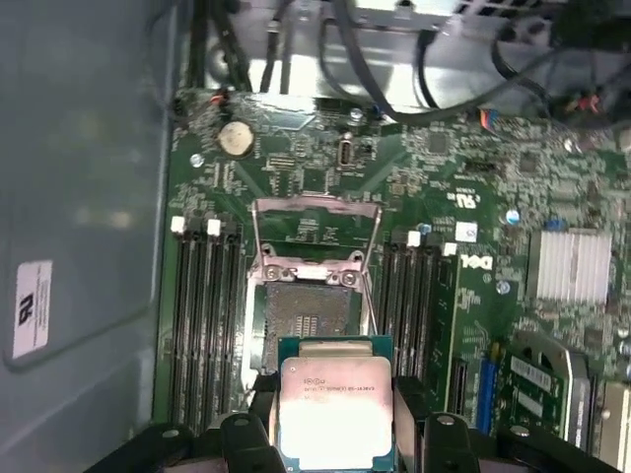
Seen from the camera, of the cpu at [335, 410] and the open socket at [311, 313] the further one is the open socket.
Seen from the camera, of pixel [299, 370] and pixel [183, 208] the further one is pixel [183, 208].
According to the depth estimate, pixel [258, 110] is 0.239 m from the camera.
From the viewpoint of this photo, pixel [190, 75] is 0.250 m away.
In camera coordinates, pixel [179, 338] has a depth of 0.237 m.
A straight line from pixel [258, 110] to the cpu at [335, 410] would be 0.176 m long.
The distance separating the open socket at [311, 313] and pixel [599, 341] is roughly 0.185 m.
